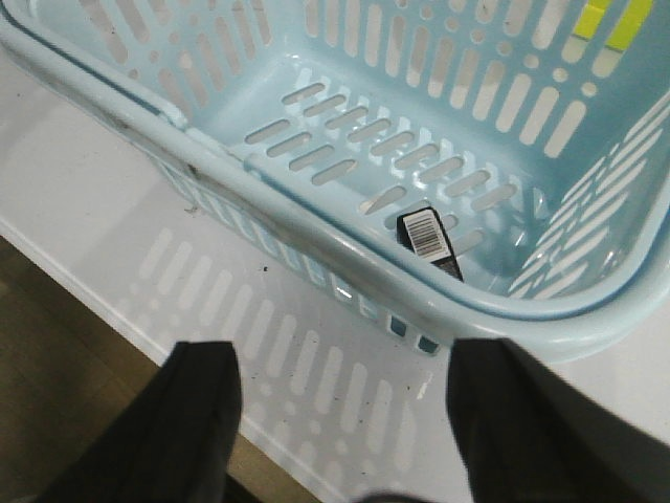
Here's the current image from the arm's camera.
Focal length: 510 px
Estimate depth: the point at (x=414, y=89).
Its depth is about 39.9 centimetres.

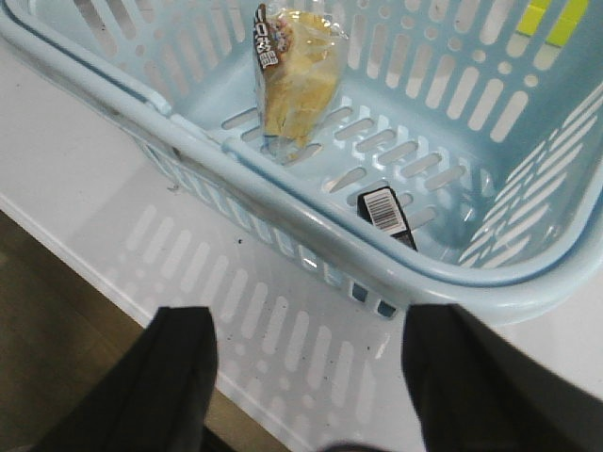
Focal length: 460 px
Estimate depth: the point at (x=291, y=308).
Its depth is about 34.5 centimetres.

